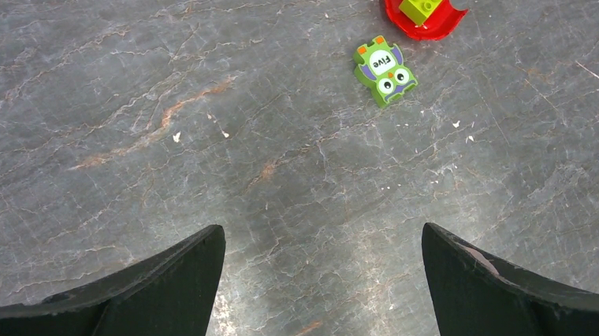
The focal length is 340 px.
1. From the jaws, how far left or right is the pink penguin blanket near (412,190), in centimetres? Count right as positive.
can't see any pink penguin blanket
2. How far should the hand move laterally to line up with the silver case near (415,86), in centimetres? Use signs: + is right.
not in the image
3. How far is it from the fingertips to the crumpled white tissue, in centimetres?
not found
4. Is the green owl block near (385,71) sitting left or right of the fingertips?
right
